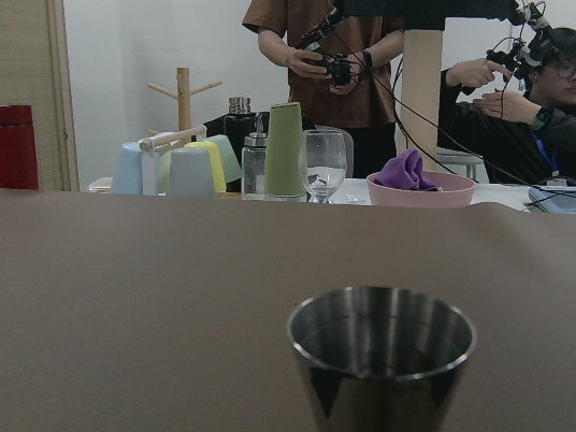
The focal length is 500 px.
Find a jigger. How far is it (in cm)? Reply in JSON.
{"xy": [382, 353], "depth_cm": 15.3}
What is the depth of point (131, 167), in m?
0.783
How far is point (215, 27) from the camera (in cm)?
253.6
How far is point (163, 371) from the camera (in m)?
0.303
